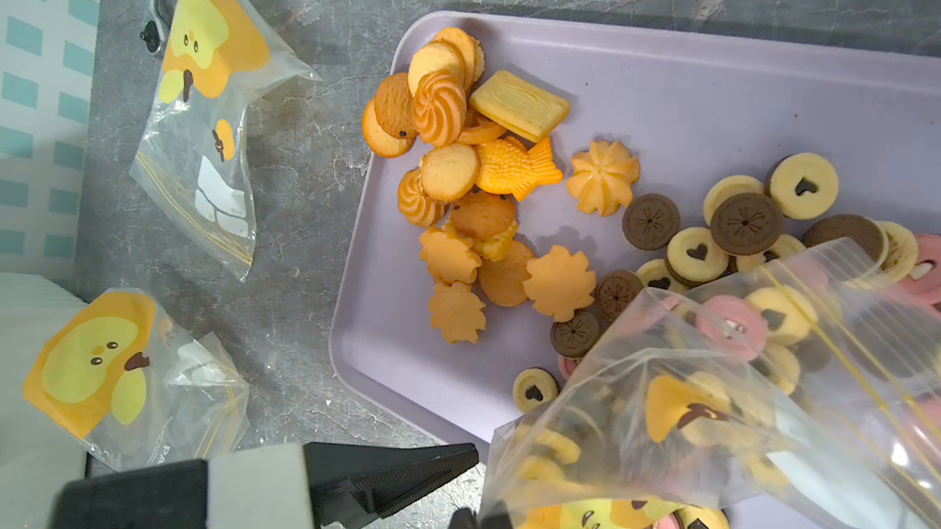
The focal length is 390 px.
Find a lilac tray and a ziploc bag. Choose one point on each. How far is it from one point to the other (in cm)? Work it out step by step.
Lilac tray: pixel (930, 130), depth ≈ 18.8 cm
Ziploc bag: pixel (227, 59), depth ≈ 29.7 cm
Gap across the image ≈ 41.7 cm
Depth gap = 29.7 - 18.8 = 10.9 cm
Straight-line distance = √(gap across the image² + depth gap²) = √(41.7² + 10.9²) = 43.1 cm
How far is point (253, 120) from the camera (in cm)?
37.2
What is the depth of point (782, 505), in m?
0.217
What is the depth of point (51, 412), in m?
0.337
